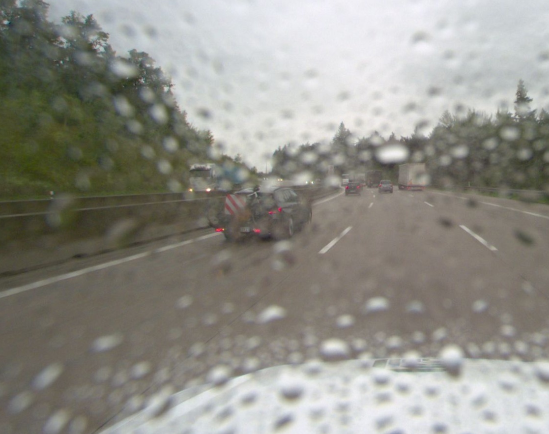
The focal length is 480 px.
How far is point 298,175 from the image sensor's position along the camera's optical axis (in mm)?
11006

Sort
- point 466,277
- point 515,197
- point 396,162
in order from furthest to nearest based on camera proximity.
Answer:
point 396,162 → point 515,197 → point 466,277

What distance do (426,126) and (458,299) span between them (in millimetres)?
62303

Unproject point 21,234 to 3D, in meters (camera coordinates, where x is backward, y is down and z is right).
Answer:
(-10.48, 0.25, -4.40)

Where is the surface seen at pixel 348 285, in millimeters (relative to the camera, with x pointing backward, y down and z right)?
(-7012, 986, 1121)

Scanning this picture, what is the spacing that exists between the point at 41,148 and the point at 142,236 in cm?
4929

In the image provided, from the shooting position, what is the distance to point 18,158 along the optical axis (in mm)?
48030

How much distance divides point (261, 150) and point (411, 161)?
57.5 metres

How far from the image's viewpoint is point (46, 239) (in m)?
10.9

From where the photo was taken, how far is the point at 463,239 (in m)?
11.4

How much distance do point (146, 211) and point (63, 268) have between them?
173 cm

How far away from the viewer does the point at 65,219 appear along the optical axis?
37.6 feet

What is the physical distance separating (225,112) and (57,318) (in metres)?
5.65

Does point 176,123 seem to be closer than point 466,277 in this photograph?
No

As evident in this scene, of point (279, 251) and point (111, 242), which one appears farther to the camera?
point (111, 242)

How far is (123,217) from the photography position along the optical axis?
35.6ft

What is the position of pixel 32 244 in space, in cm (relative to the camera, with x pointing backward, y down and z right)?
(-1066, 45, -429)

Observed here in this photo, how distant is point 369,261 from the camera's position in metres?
8.96

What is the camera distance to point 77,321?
6311mm

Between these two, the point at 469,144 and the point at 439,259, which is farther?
the point at 469,144

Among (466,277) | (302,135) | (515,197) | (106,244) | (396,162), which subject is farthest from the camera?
(396,162)

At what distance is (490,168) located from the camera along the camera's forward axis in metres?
67.1

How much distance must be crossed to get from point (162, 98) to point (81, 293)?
4539mm
